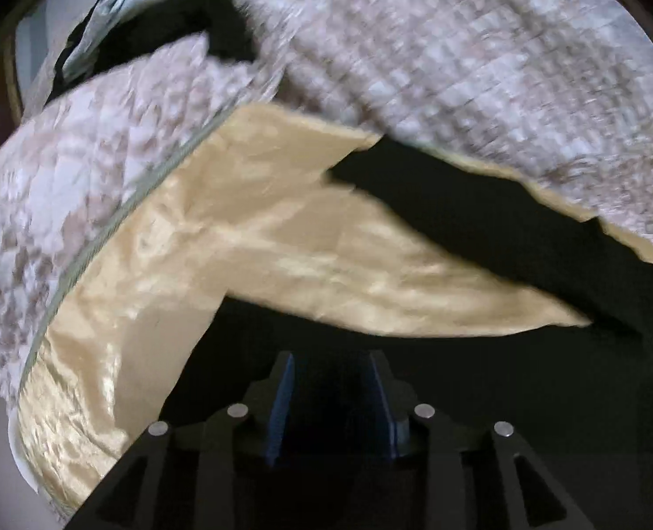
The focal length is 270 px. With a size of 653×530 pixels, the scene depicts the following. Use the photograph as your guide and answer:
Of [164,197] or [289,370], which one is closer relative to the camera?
[289,370]

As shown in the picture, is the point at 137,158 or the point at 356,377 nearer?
the point at 356,377

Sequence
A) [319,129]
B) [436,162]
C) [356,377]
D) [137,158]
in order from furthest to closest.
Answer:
[319,129]
[436,162]
[137,158]
[356,377]

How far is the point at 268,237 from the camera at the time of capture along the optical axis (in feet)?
0.639

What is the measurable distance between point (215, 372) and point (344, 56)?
40.4cm

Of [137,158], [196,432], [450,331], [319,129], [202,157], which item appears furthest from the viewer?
[319,129]

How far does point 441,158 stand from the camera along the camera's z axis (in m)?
0.300

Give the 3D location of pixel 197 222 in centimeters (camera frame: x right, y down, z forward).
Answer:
(-10.2, -3.5, 19.6)

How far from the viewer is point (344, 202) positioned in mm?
227

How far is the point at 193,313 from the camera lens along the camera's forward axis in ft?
0.484

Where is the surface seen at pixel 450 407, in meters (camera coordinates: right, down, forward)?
(0.066, 0.073, 0.117)

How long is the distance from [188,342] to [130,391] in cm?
4.7

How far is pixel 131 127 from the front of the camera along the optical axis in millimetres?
177

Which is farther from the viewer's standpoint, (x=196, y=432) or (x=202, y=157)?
(x=202, y=157)

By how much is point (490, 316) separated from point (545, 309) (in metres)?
0.054

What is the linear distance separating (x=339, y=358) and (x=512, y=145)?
392 mm

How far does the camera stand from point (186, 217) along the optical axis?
199 mm

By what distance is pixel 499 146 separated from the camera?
0.314 meters

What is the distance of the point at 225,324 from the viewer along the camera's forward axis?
5.67 inches

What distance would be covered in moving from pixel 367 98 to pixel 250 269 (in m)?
0.309

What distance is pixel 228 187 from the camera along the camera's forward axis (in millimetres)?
231

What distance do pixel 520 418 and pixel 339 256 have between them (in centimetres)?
16.0

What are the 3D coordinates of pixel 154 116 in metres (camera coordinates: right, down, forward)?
(-0.167, -0.150, 0.197)
